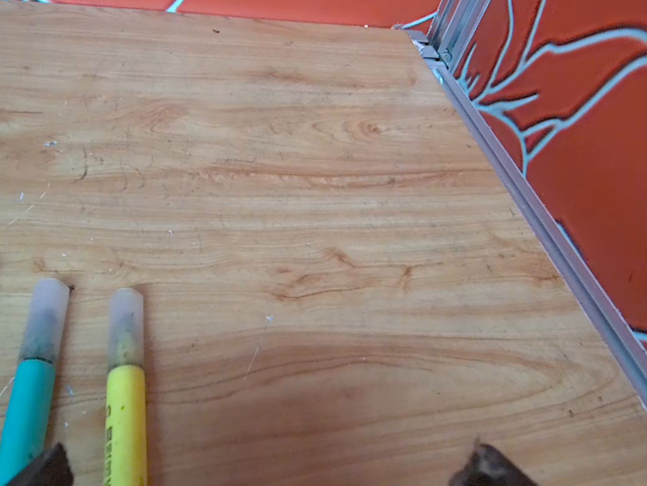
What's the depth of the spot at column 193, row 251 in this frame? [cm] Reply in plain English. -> The estimated depth of the spot at column 193, row 251 from the camera is 22.0 centimetres.
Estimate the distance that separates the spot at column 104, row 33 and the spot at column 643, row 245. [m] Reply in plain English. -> The distance from the spot at column 104, row 33 to the spot at column 643, row 245 is 0.435 metres.
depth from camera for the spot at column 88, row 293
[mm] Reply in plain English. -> The camera sees the spot at column 88, row 293 at a depth of 190 millimetres.
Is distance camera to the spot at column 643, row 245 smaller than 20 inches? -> Yes.
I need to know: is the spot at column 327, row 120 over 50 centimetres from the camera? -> No.
